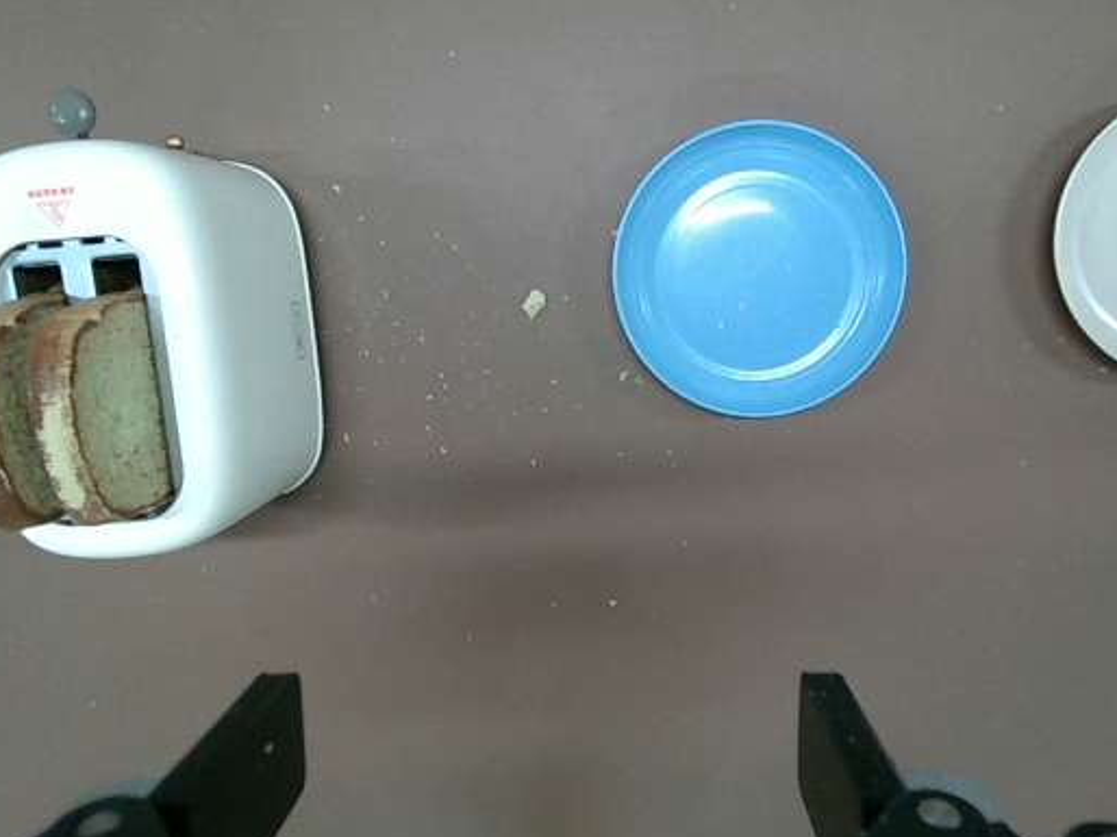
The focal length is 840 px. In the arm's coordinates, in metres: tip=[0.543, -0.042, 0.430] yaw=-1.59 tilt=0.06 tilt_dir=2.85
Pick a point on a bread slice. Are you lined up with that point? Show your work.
Bread slice: at (94, 390)
Spot straight below the gripper: (603, 368)
Gap right in the image ≈ -0.232 m
Gap up in the image ≈ 0.026 m (measured in the arm's xy plane; from this camera angle, the point appears below the landing spot)
Image right, in the arm's axes = (cos(yaw), sin(yaw)) = (cos(-1.59), sin(-1.59)) = (-0.019, -1.000)
Image up, in the arm's axes = (-sin(yaw), cos(yaw)) = (1.000, -0.019)
Move = gap right × image right + gap up × image up = -0.232 × (-0.019, -1.000) + 0.026 × (1.000, -0.019) = (0.030, 0.232) m
Target = tip + move = (0.543, -0.042) + (0.030, 0.232) = (0.573, 0.190) m
Length of the move = √(0.030² + 0.232²) = 0.234 m
Lined up (within 0.02 m)? 0.234 ≥ 0.02, so no
